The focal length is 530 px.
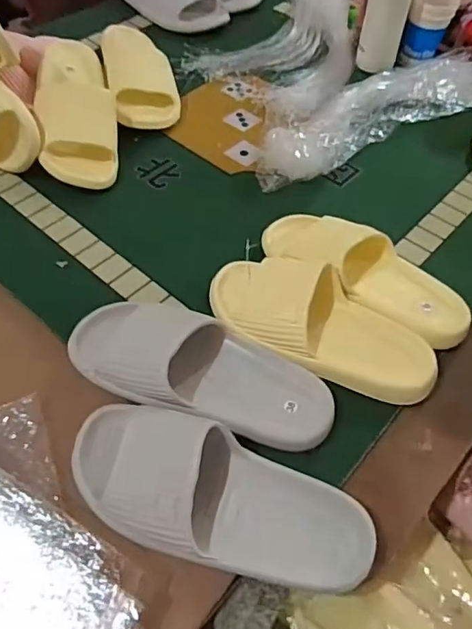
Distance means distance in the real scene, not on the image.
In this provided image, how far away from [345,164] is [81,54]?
41.7 cm

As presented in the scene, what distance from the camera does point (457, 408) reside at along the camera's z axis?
1.711 ft

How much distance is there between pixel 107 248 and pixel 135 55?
14.61 inches

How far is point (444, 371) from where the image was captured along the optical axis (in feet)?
1.788

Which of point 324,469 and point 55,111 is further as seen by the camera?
point 55,111

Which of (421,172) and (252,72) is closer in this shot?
(421,172)

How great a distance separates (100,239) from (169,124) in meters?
0.243

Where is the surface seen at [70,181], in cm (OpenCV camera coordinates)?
(-20.8, -16.7, 66.0)

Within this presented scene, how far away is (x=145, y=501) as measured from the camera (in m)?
0.421

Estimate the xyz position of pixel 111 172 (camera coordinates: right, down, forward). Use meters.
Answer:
(-0.163, -0.184, 0.686)

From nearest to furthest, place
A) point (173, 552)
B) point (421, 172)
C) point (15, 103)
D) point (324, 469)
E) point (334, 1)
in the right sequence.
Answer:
point (173, 552)
point (324, 469)
point (15, 103)
point (421, 172)
point (334, 1)

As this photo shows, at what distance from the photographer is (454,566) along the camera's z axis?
50.9 centimetres

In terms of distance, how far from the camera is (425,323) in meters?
0.549

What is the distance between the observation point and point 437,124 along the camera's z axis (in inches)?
31.73

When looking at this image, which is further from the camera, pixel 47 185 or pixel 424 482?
pixel 47 185

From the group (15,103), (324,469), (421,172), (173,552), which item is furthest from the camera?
(421,172)

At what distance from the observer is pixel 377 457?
1.572 ft

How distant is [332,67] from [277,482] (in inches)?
27.38

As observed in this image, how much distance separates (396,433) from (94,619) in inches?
11.77

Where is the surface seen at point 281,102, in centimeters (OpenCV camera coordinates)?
(6.7, -31.5, 78.4)

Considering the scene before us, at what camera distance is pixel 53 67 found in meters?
0.737

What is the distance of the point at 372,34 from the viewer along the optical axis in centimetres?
83.8
